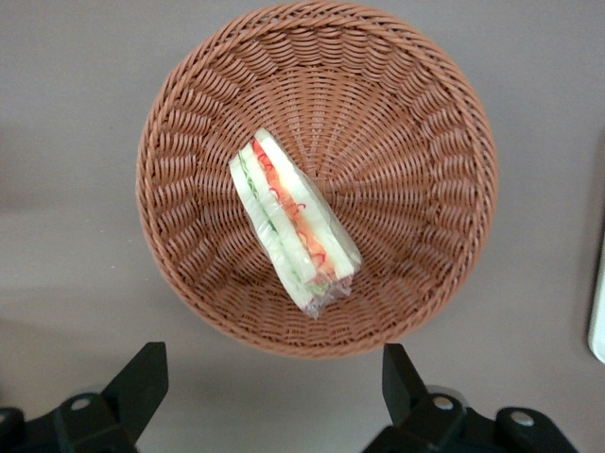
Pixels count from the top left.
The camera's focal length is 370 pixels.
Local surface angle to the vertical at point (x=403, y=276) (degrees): 34
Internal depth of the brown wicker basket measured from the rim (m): 0.043
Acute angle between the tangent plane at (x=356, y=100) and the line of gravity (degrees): 84
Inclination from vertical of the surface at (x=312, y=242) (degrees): 46
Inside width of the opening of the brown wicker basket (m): 0.273
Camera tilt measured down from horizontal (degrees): 75
